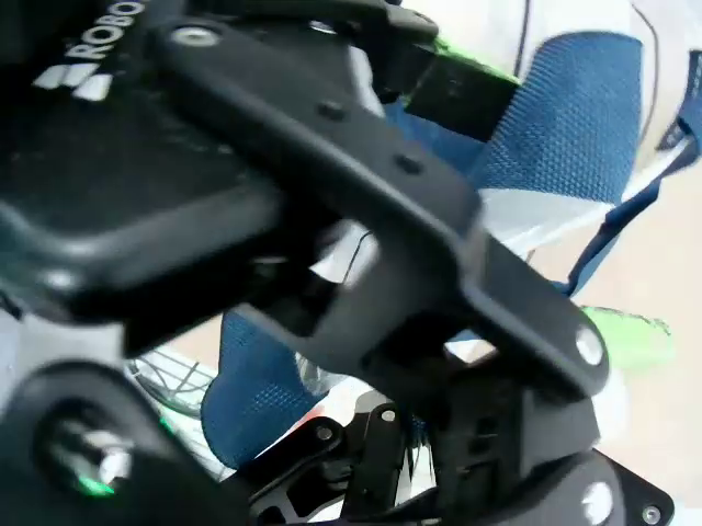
- camera range to the point at (468, 104): 4.2 inches
- the point at (600, 272) z-depth: 11.9 inches
- depth reading for the point at (648, 380): 12.3 inches
